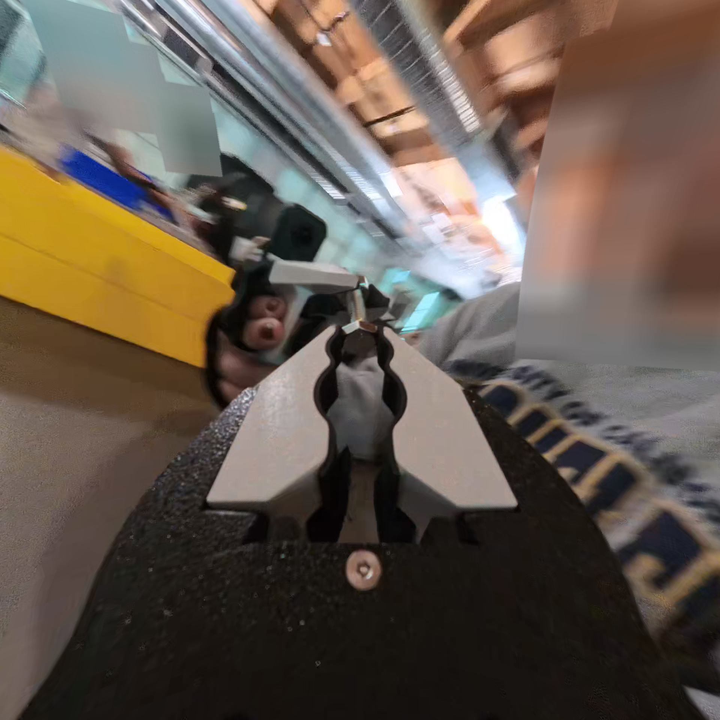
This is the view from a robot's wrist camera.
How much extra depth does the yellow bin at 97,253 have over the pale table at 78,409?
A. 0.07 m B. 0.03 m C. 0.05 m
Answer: A.
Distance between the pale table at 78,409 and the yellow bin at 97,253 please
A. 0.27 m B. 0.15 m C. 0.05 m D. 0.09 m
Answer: B.
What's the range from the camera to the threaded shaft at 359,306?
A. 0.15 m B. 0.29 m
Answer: A.
